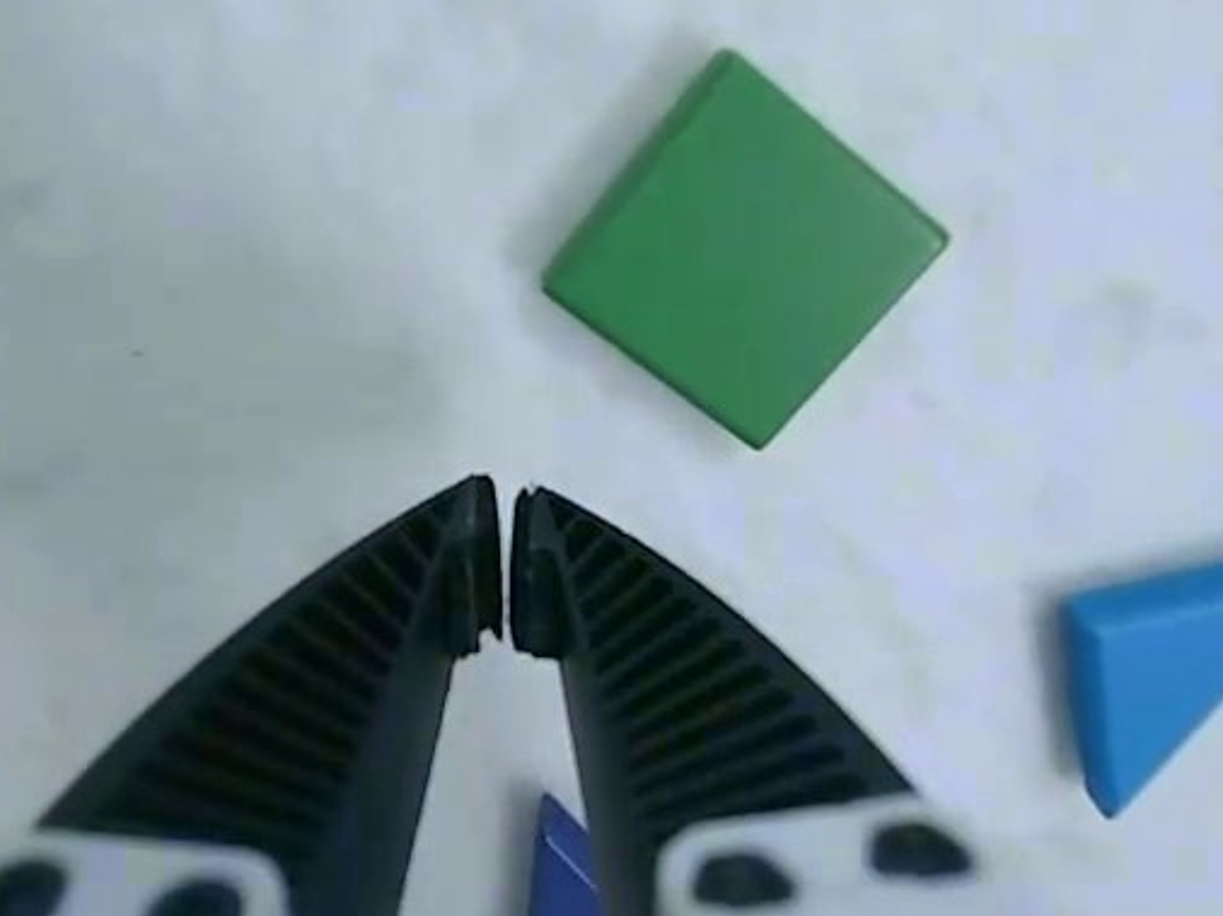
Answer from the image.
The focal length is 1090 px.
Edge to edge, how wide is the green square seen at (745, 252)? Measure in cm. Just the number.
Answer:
4
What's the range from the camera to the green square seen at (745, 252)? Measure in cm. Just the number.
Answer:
13
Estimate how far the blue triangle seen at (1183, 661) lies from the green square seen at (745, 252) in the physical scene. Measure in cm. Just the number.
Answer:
9
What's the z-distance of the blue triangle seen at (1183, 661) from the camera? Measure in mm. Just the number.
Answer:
154
